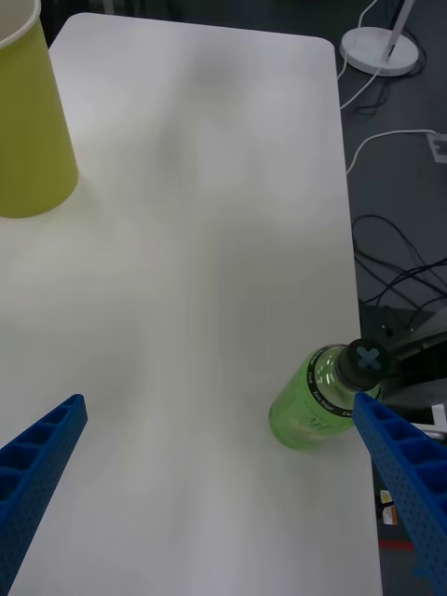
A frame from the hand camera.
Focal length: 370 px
Of pixel <113, 427> and pixel <341, 388>, which has the smaller depth?
Answer:
pixel <341, 388>
Find the depth of the cap at <362, 364>. Use cm. Digits only.
Answer:
23.3
Identify whichever of pixel <345, 520> and pixel <412, 418> lies farther from the camera.
Answer:
pixel <412, 418>
Which is the more faraway one, pixel <162, 480> or pixel <420, 46>?
Answer:
pixel <420, 46>
I'd like the distance from the camera to pixel <50, 301>. Use cm. Digits only.
Answer:
47.5
how far the cap at <362, 364> from pixel <345, 520>
Use cm. Digits only.
Answer:
23.4
